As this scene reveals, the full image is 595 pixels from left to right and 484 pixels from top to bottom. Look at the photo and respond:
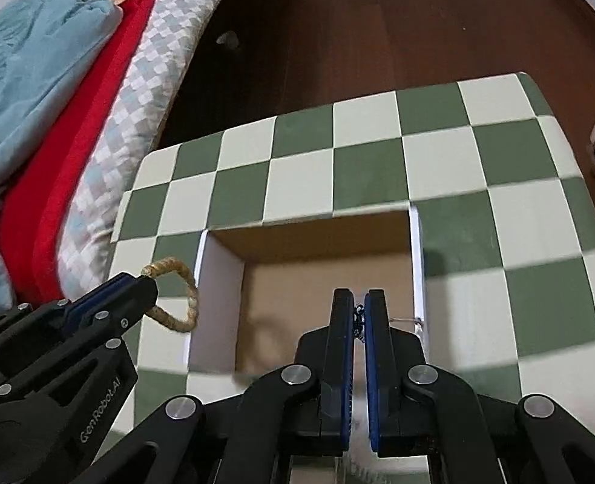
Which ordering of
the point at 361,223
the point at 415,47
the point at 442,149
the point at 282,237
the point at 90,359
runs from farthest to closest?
the point at 415,47
the point at 442,149
the point at 282,237
the point at 361,223
the point at 90,359

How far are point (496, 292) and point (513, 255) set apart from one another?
0.037 meters

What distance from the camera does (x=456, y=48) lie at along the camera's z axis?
3.211 ft

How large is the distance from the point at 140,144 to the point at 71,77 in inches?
11.23

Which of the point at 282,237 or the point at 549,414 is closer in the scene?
the point at 549,414

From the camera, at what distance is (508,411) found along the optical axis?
2.50 inches

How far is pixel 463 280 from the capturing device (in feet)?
0.958

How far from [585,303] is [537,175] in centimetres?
13.3

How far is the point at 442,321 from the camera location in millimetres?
286

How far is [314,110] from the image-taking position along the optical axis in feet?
1.434

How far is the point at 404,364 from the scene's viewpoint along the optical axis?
0.083 meters

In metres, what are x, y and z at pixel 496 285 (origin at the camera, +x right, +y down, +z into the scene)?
(0.163, 0.040, 0.279)

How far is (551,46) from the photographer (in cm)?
85.6

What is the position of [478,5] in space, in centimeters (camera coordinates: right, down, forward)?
(63.1, -85.5, 103.7)

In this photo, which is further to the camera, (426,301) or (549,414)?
(426,301)

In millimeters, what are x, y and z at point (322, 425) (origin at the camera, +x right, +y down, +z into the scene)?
(4, 38, 70)

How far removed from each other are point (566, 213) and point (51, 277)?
2.120 ft

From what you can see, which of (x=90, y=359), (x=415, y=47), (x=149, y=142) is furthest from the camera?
(x=415, y=47)

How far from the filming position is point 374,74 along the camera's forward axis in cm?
104.4

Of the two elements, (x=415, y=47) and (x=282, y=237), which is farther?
(x=415, y=47)

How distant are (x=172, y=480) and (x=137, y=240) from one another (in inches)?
17.78

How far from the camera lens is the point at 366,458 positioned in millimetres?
263

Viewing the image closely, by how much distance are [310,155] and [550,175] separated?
0.257 meters
